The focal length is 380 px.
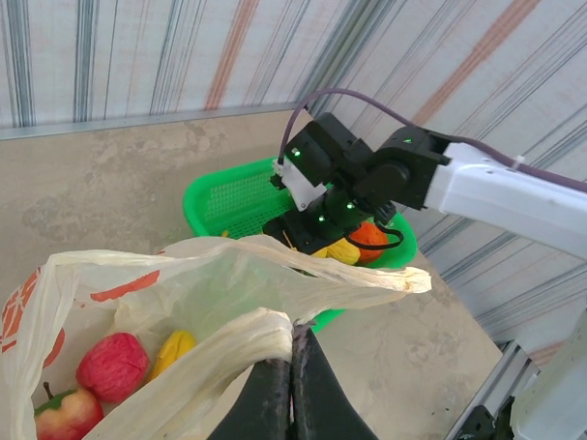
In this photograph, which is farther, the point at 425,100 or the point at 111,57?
the point at 425,100

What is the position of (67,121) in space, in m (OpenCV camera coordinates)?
(-0.384, -0.167, 0.622)

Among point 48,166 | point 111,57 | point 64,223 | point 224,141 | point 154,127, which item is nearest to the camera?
point 64,223

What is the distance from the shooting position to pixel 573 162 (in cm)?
64.9

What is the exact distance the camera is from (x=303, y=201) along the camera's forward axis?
1.633ft

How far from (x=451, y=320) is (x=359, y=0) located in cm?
69.3

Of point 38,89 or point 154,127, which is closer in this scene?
point 38,89

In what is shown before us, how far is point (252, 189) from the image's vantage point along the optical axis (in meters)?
0.622

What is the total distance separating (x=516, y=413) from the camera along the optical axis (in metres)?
0.483

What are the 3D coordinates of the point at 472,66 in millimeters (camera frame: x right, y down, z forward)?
(342, -294, 718)

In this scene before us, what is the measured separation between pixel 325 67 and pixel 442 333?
2.142 feet

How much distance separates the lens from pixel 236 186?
1.921 ft

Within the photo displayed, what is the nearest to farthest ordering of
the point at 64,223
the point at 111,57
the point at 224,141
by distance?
the point at 64,223
the point at 111,57
the point at 224,141

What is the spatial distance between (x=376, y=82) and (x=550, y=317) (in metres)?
0.604

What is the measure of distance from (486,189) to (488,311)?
58.7 centimetres

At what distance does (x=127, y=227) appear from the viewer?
0.543 m

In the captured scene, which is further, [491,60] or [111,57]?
[491,60]

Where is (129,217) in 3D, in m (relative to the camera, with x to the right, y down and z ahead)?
(-0.245, -0.004, 0.555)

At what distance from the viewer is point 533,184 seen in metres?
0.325

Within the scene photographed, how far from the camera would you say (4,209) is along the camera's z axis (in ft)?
1.569

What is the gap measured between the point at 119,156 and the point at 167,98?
175mm

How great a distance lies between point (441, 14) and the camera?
0.731 meters

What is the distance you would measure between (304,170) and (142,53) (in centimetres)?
38.6
